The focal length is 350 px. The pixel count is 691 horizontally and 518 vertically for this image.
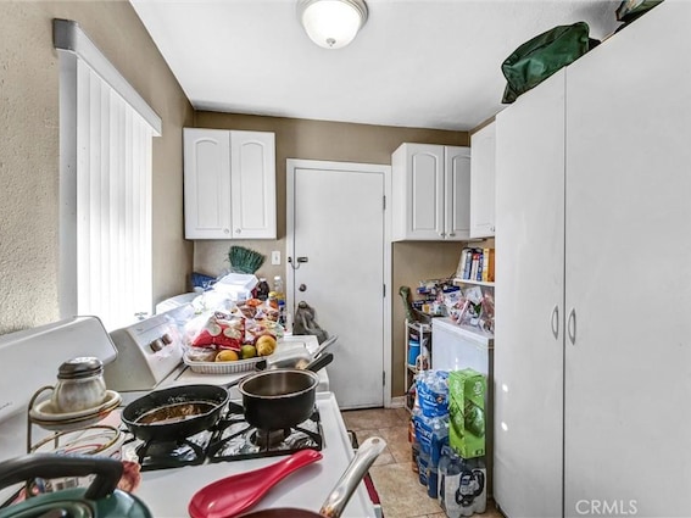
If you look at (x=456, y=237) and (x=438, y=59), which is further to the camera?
(x=456, y=237)

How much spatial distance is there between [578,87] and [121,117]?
179 centimetres

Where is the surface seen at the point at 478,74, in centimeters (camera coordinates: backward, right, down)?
(-211, 82, -113)

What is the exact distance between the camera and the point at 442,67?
2028mm

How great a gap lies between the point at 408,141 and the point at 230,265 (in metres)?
1.83

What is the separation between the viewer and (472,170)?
247 centimetres

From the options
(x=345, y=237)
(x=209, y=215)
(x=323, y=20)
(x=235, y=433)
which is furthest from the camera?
(x=345, y=237)

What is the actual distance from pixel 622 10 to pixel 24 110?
2087mm

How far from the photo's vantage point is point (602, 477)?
1.16 m

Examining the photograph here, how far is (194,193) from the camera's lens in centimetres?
249

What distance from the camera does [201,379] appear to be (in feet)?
3.99

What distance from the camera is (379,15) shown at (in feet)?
5.18

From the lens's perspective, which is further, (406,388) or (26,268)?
(406,388)

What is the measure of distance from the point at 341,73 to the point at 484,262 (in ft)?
5.15

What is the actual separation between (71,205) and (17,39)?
43cm

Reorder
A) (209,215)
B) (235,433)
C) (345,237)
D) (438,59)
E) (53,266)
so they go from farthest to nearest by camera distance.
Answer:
(345,237) > (209,215) > (438,59) > (53,266) > (235,433)

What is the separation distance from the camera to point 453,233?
281cm

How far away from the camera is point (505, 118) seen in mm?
1687

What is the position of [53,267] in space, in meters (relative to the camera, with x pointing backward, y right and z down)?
(-1.04, -0.84, 0.02)

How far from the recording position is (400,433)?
2.57 metres

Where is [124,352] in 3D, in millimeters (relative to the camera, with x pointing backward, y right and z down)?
(-1119, -688, 293)

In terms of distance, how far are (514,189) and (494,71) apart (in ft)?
3.07

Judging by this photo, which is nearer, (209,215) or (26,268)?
(26,268)
